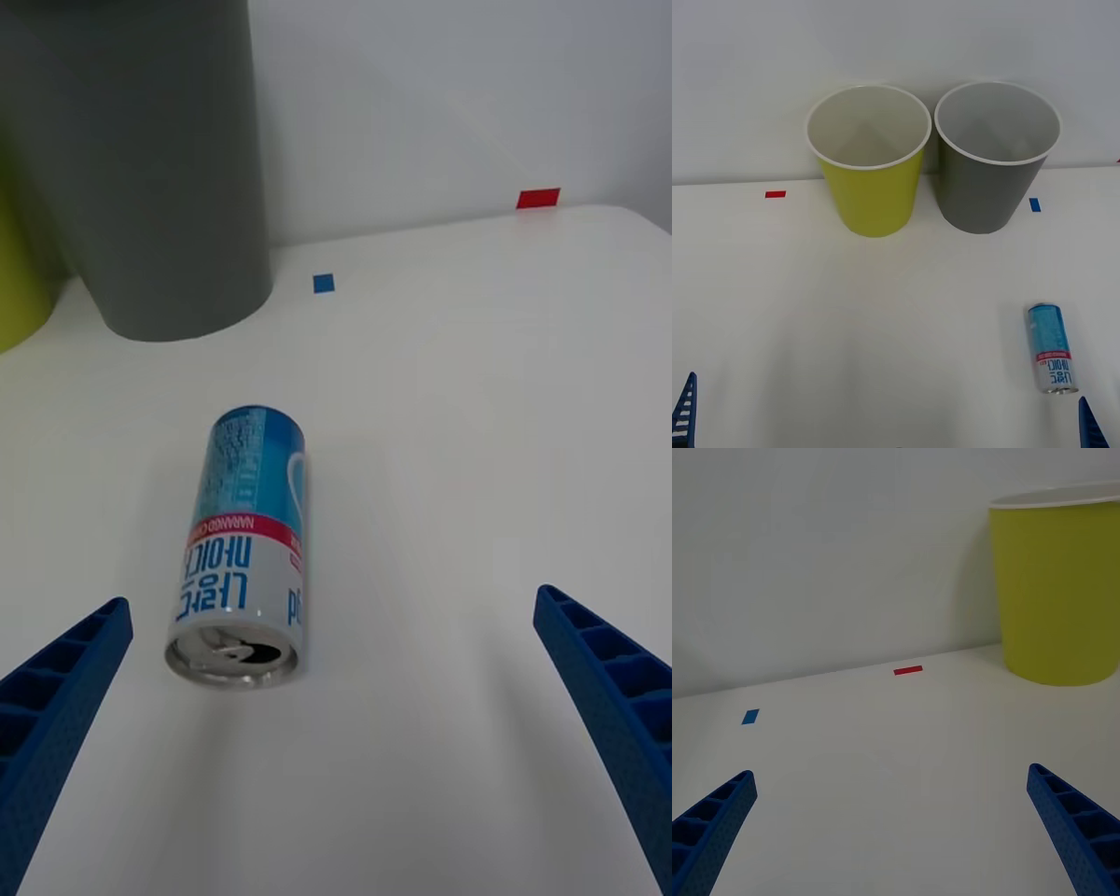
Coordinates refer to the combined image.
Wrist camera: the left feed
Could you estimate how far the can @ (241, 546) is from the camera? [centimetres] 22.3
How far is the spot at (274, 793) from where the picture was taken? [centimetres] 20.1
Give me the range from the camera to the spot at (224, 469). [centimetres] 25.8
